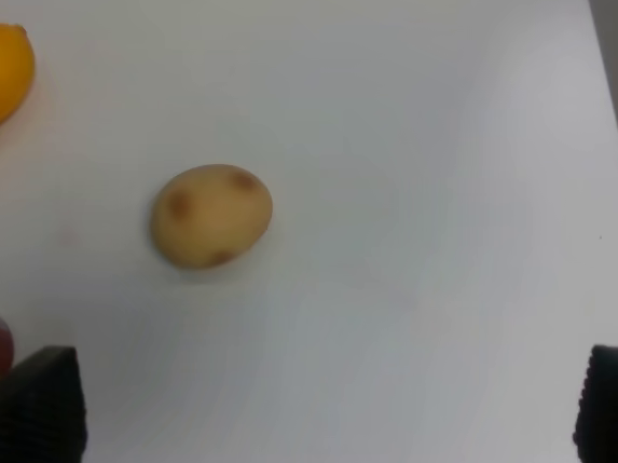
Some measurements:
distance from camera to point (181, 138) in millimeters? 466 millimeters
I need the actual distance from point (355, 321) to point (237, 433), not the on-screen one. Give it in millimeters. 99 millimeters
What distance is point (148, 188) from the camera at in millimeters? 451 millimeters
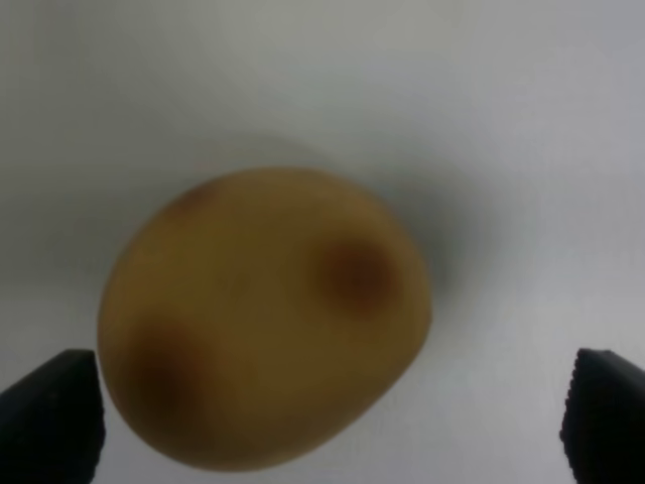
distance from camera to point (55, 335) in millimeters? 161 millimeters
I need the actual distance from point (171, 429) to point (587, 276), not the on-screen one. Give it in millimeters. 109 millimeters
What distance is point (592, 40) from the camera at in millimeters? 150 millimeters
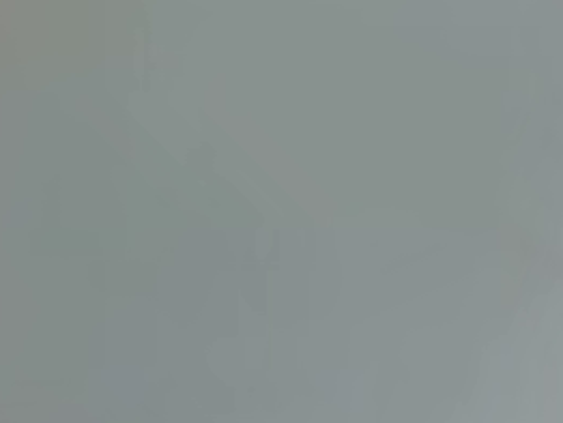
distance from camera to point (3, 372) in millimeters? 416 millimeters
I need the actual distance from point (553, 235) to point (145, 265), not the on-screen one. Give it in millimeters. 139 millimeters
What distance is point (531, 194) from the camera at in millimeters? 454 millimeters
